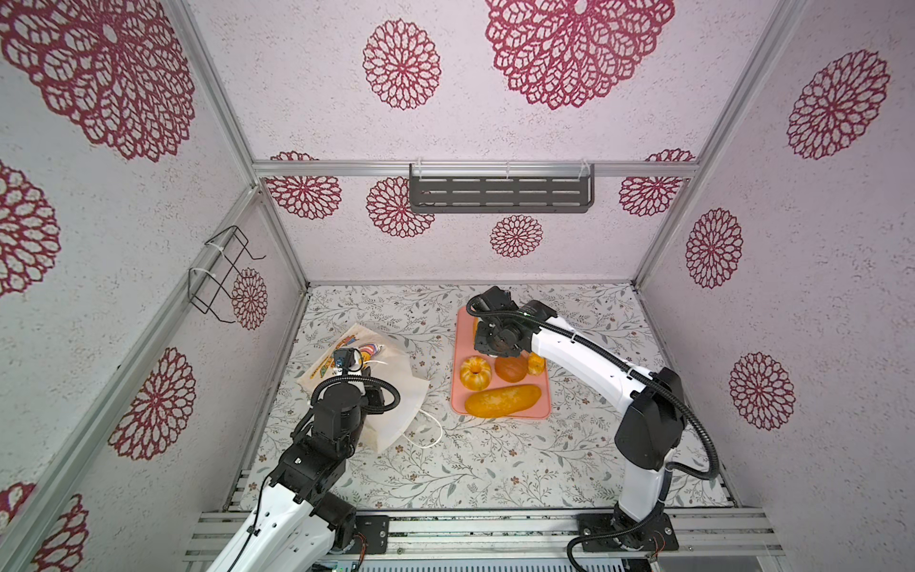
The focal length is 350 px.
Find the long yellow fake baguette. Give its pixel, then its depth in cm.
(494, 403), 89.6 cm
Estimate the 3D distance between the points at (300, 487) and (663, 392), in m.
0.513
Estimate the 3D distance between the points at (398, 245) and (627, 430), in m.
0.890
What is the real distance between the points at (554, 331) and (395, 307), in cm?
70.3
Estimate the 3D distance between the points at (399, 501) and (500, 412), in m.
0.313
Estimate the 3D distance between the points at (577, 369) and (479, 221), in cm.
67.9
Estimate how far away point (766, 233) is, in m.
0.776
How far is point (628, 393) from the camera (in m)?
0.487
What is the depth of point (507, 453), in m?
0.875
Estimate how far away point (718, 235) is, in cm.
91.9
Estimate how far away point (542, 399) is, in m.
0.954
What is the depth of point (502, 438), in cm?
89.6
